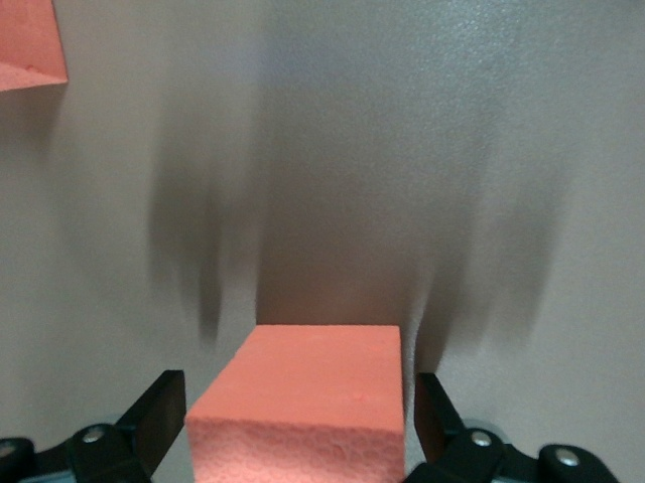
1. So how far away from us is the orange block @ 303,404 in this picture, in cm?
10.7 centimeters from the camera.
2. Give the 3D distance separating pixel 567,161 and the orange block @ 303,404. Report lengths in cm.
Approximately 11.7 centimeters.
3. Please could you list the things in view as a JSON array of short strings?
["coral block between the gripper fingers", "partly visible coral block", "left black gripper finger", "right black gripper finger", "grey surface"]
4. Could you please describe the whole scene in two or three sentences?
A coral-coloured block sits between two black gripper fingers at the bottom of the view, resting on or near a plain grey surface. Part of another block of a similar colour shows in the top left corner. Soft, dark shadows stretch across the grey surface.
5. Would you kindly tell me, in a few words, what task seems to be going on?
Apparently picking up or placing a block
